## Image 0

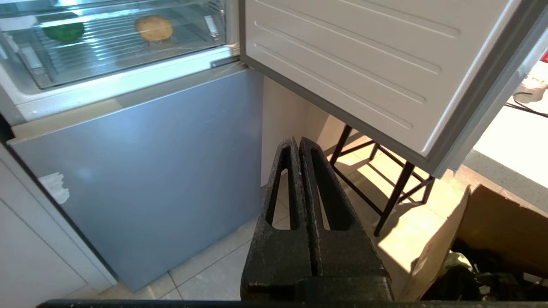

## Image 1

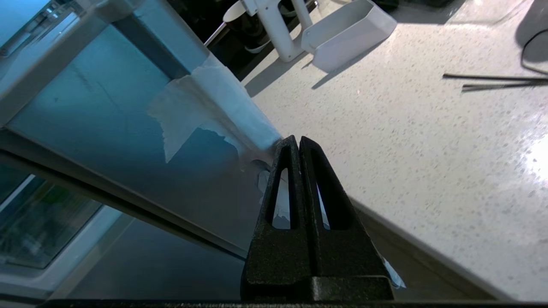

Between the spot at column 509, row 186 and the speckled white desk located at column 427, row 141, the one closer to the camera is the spot at column 509, row 186.
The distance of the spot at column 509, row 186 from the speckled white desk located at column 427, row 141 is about 10 cm.
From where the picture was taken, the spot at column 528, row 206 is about 27 cm away.
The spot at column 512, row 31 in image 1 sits 39 cm from the camera.
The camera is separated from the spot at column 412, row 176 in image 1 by 34 cm.
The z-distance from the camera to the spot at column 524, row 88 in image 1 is 34 cm.
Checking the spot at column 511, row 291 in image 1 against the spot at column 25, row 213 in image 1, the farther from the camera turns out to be the spot at column 25, row 213 in image 1.
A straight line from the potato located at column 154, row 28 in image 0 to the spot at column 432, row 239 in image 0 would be 126 cm long.
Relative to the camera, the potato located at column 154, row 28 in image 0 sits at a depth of 65 cm.
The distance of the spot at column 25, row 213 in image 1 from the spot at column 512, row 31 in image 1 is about 99 cm.
